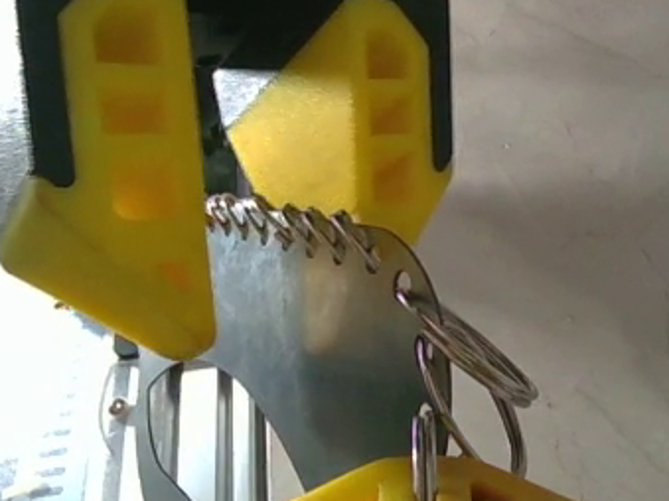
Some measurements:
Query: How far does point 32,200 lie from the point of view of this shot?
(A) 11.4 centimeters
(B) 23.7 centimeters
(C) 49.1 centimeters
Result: (A) 11.4 centimeters
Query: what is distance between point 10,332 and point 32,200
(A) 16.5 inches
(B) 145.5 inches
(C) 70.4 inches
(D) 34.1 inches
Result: (A) 16.5 inches
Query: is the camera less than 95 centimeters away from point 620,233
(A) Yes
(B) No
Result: (A) Yes
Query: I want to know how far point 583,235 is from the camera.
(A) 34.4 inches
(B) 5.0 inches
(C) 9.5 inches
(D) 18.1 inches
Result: (D) 18.1 inches
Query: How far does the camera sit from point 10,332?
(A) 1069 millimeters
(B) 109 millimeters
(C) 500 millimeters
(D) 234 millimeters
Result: (C) 500 millimeters
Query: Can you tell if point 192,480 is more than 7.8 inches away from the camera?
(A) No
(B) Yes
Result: (B) Yes
